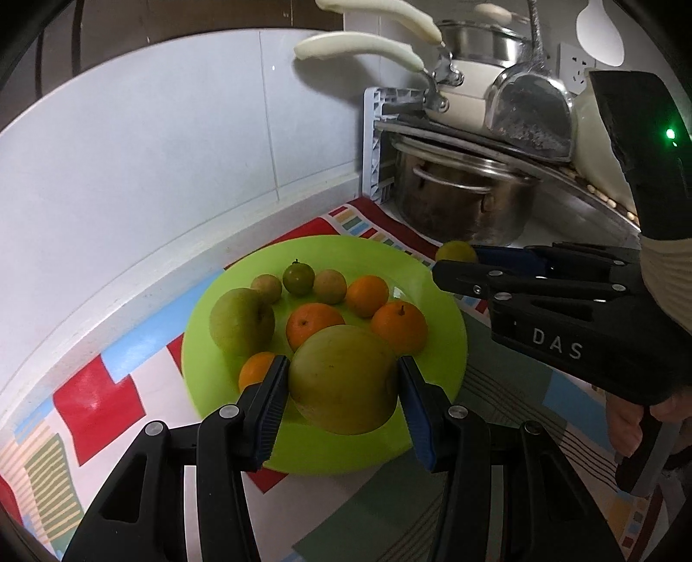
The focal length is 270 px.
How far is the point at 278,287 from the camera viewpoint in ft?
0.721

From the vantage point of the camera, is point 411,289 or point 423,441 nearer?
point 423,441

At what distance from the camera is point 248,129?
20.8 cm

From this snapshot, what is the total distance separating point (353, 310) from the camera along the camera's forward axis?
210 mm

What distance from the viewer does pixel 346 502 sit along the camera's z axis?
0.400ft

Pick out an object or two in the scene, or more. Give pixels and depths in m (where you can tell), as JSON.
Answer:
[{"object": "white tiled wall", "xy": [172, 143], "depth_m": 0.163}, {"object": "green apple", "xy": [241, 320], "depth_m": 0.165}, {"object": "lime green plate", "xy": [440, 298]}, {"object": "rack", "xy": [373, 143], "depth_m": 0.289}, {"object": "large green pear", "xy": [343, 384], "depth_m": 0.091}, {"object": "steel pot", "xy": [462, 202], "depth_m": 0.250}]

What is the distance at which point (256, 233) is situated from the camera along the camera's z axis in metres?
0.263

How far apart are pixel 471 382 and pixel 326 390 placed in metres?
0.136

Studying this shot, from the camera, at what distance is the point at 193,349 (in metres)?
0.177

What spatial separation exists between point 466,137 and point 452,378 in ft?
0.744

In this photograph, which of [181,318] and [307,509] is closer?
[307,509]

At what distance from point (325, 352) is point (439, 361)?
10.9 cm

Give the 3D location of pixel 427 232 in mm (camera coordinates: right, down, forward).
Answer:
(102, -73, 303)

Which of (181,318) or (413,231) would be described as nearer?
(181,318)

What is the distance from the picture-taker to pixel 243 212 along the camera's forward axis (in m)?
0.256

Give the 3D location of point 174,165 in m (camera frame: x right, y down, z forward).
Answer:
(-0.145, -0.110, 0.175)

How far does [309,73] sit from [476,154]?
0.643 feet

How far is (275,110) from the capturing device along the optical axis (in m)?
0.217
